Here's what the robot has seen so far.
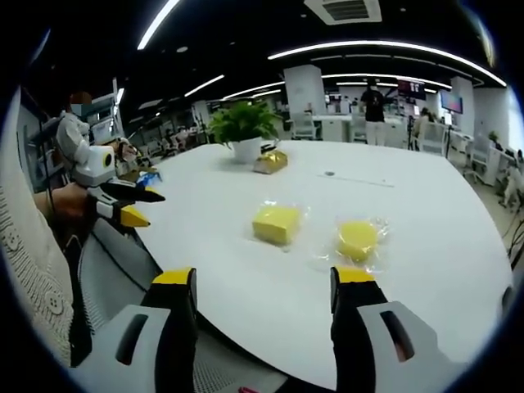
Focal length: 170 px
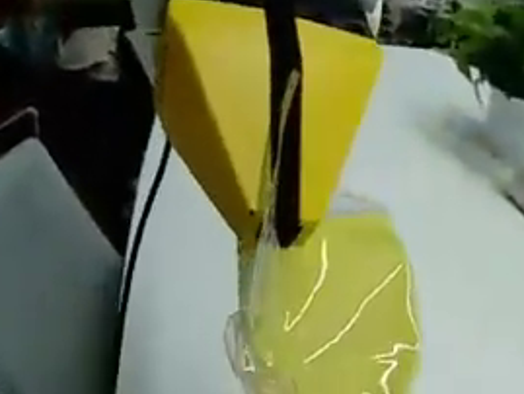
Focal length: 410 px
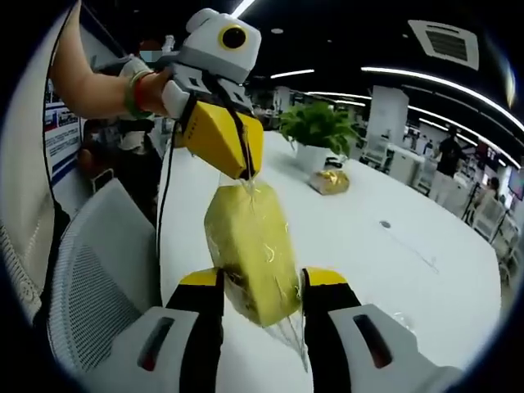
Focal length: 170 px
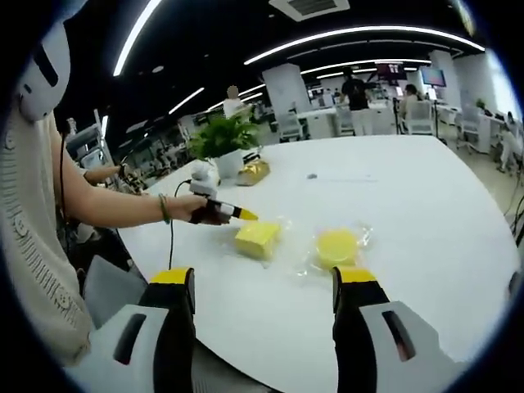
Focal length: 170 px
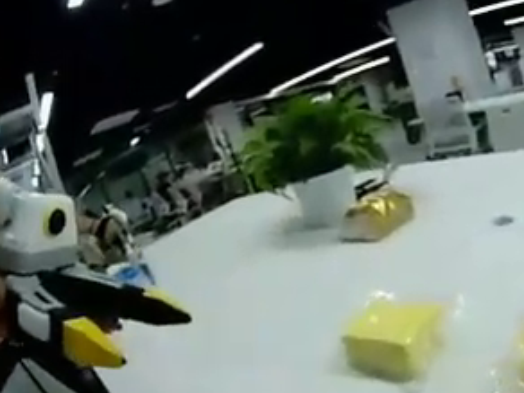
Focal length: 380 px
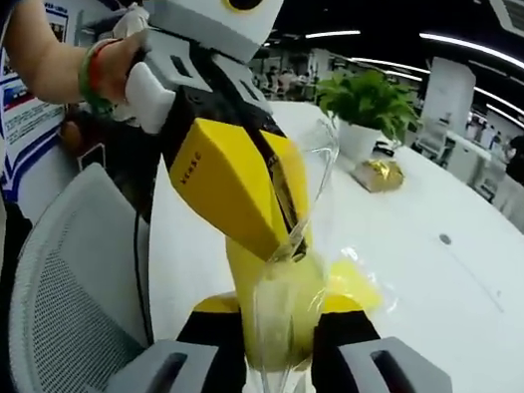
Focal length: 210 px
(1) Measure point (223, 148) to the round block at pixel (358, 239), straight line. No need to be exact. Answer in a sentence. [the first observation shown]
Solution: In the real scene, point (223, 148) and the round block at pixel (358, 239) are separated by 148 cm, point to point.
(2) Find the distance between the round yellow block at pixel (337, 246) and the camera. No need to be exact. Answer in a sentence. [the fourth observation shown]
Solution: The round yellow block at pixel (337, 246) is at a depth of 27 cm.
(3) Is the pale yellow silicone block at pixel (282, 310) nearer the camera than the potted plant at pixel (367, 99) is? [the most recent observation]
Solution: Yes.
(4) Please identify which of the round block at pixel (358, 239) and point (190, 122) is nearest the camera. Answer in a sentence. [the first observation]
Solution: From the camera's viewpoint, the closer of the round block at pixel (358, 239) and point (190, 122) is the round block at pixel (358, 239).
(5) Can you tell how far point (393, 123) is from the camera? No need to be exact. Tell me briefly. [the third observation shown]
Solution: In camera coordinates, point (393, 123) has a depth of 367 cm.
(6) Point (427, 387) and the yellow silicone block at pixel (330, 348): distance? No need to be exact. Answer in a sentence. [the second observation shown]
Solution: From point (427, 387) to the yellow silicone block at pixel (330, 348) it is 27 cm.
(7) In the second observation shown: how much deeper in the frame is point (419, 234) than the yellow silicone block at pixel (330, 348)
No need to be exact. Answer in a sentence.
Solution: The additional distance from the camera to point (419, 234), beyond the yellow silicone block at pixel (330, 348), is 39 cm.
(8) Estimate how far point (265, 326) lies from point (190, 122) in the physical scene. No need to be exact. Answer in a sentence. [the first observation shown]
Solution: A string stretched from point (190, 122) to point (265, 326) would measure 610 cm.
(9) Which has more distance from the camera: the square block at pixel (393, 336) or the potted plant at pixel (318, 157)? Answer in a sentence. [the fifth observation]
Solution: Of the potted plant at pixel (318, 157) and the square block at pixel (393, 336), the more remote from the camera is the potted plant.
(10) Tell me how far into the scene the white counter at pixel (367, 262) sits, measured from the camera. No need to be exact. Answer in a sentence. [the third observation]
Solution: The depth of the white counter at pixel (367, 262) is 31 cm.
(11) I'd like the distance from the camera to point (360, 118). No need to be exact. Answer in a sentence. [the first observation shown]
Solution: From where the picture was taken, point (360, 118) is about 250 cm away.
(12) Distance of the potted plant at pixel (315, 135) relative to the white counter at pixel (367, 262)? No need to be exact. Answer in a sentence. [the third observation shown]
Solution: As the crow flies, the white counter at pixel (367, 262) to the potted plant at pixel (315, 135) is 55 cm.
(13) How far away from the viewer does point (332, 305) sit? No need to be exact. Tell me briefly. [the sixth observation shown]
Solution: The distance from the camera to point (332, 305) is 8 cm.
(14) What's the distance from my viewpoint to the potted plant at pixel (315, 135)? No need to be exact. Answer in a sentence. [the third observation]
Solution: Seen from the camera, the potted plant at pixel (315, 135) lies at a depth of 68 cm.
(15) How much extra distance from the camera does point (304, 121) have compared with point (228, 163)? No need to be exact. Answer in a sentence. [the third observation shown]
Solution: Behind point (228, 163), at a greater camera distance, sits point (304, 121), by 60 cm.
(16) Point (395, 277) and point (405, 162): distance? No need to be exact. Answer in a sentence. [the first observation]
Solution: A string stretched from point (395, 277) to point (405, 162) would measure 69 cm.
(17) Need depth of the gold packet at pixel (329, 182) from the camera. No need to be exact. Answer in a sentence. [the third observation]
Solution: The distance from the camera to the gold packet at pixel (329, 182) comes out to 58 cm.
